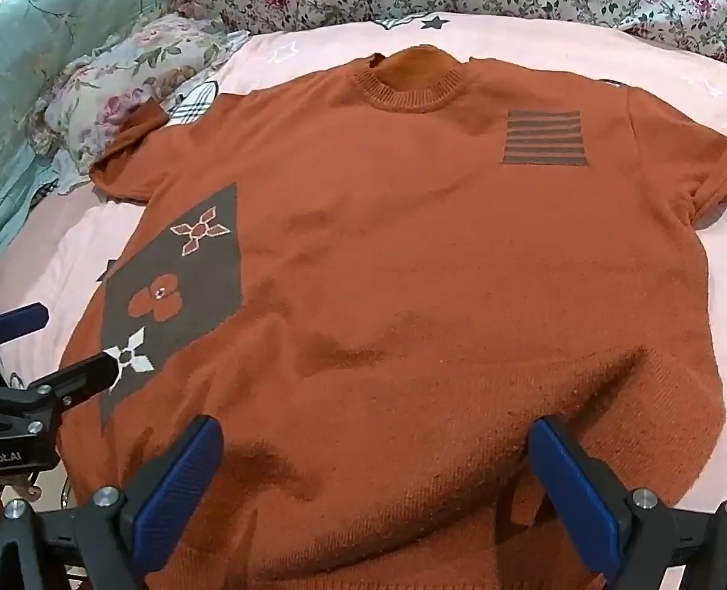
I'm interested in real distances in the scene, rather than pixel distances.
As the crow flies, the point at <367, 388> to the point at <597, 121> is 30.1cm.
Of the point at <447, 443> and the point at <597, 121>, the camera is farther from the point at <597, 121>.
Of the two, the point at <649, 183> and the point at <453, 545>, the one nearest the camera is the point at <453, 545>.
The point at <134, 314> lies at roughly 27.4cm from the camera.
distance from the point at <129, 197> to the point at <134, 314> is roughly 21.4cm
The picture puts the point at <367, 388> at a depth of 18.0cm.
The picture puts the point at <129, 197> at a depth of 39.9cm.
